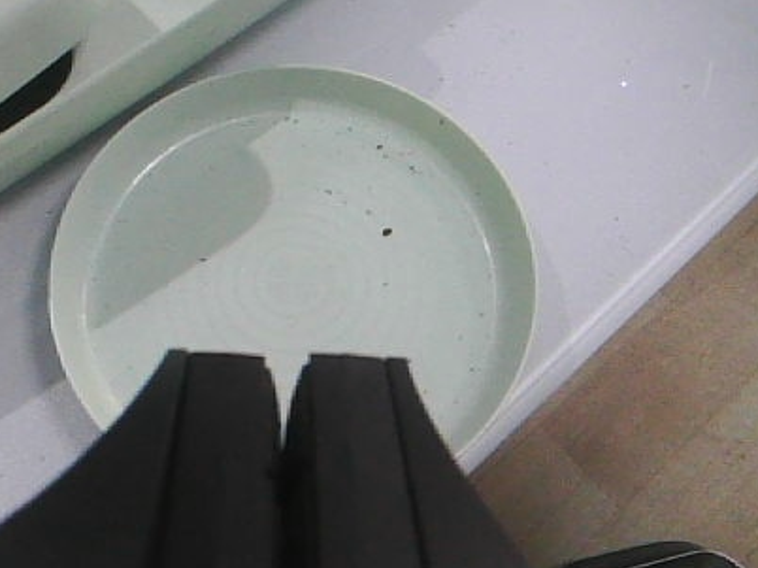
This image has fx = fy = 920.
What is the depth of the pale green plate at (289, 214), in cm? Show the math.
Physical size ≈ 18.5 cm
Edge pixels: (56, 238), (533, 269)
Apparent size = √((533 - 56)² + (269 - 238)²) = 478 px
Distance from the camera = focal length × physical size / apparent size = 920 × 18.5 / 478 = 35.6 cm
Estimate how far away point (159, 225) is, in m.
0.38
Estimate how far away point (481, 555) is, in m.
0.08
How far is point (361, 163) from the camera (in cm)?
39.2
